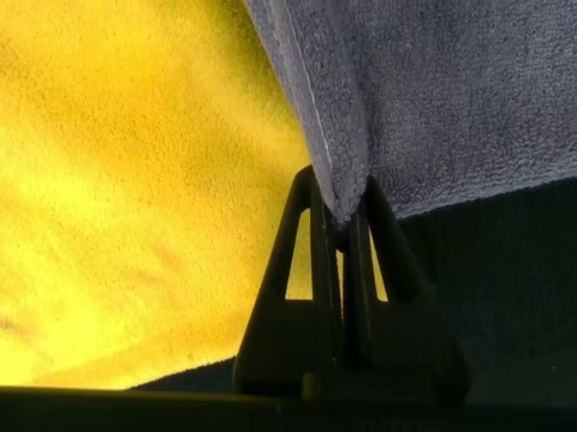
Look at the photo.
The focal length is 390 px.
closer one (the surface at (309, 111), the yellow towel at (96, 180)) = The surface at (309, 111)
depth to the grey cloth at (493, 83) = 0.139 metres
the surface at (517, 366) to the surface at (128, 229) depth separation = 0.024 metres
range the grey cloth at (493, 83) to the yellow towel at (96, 180) = 0.152 metres
